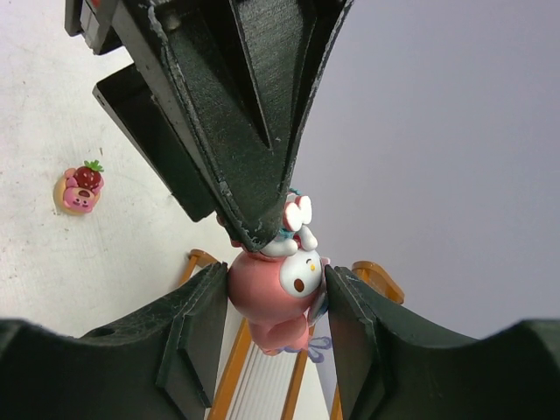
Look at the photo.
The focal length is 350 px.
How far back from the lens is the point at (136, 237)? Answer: About 52.7 cm from the camera.
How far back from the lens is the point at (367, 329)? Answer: About 7.9 cm from the camera.
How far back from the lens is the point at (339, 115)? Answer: About 68.1 cm from the camera.
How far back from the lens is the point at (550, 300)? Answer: About 51.2 cm from the camera.
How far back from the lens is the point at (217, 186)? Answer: About 10.2 cm from the camera.
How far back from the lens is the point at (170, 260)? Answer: About 56.2 cm from the camera.
